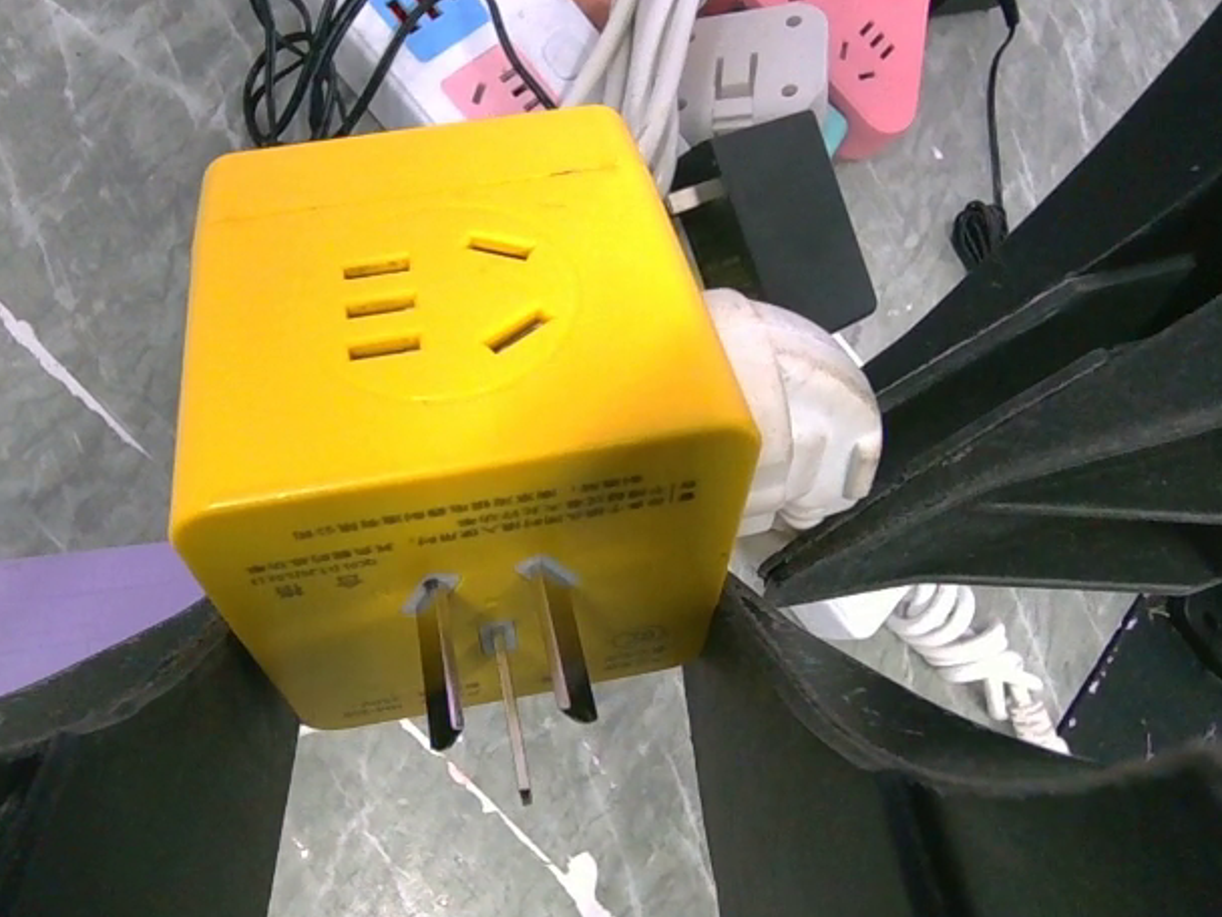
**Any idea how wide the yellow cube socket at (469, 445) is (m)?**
around 0.056m

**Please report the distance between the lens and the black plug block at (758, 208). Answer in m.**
around 0.275m

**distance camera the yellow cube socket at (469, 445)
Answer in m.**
around 0.085m

